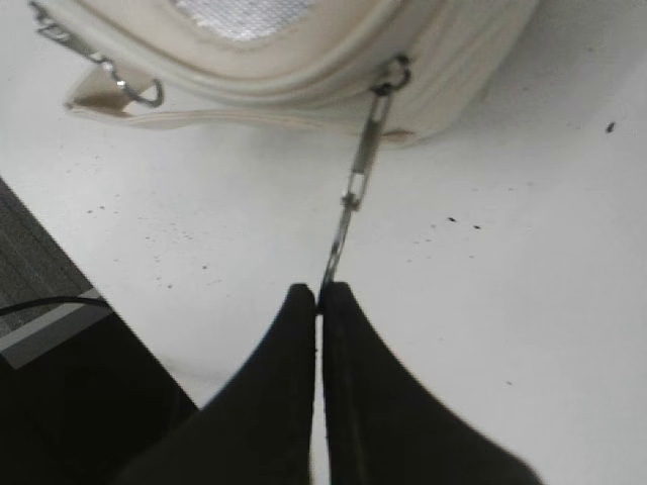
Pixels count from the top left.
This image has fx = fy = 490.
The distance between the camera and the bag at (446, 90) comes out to 188 millimetres.
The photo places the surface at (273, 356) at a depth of 87 millimetres.
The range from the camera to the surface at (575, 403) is 177 millimetres.
